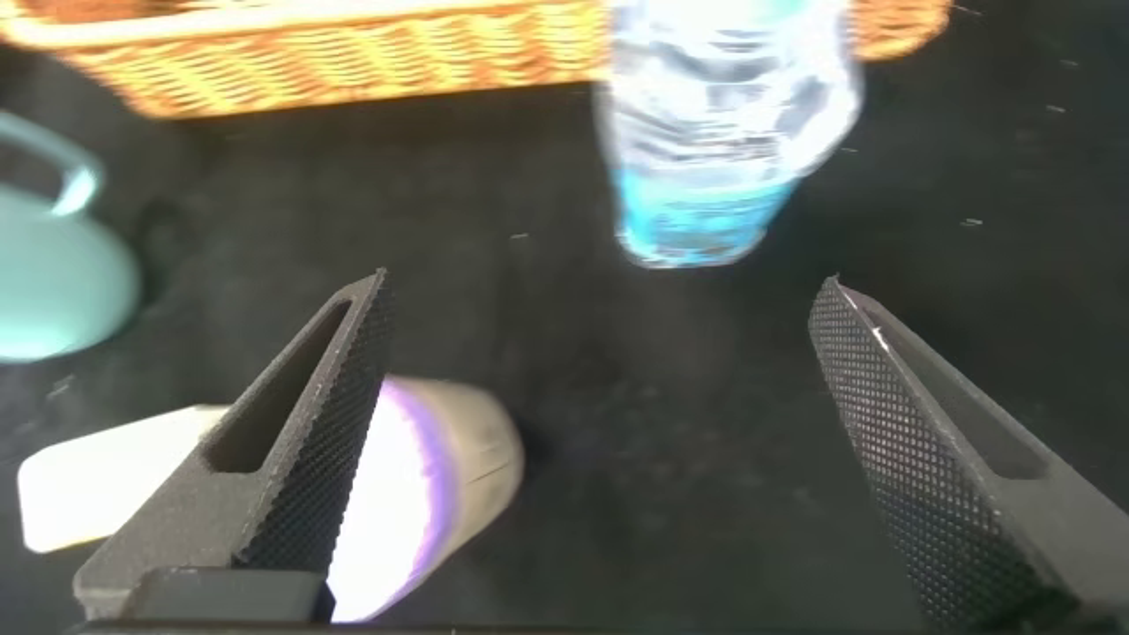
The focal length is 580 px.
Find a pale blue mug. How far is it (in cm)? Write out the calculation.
Pixel: (67, 267)
Endpoints: (69, 141), (69, 351)
Apparent size = 351 - 141 = 210 px
True size: about 9.8 cm
Depth = focal length * true size / apparent size = 580 * 9.8 / 210 = 27.1 cm
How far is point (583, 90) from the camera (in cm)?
27.1
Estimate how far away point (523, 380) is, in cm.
25.8
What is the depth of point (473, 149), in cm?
27.5
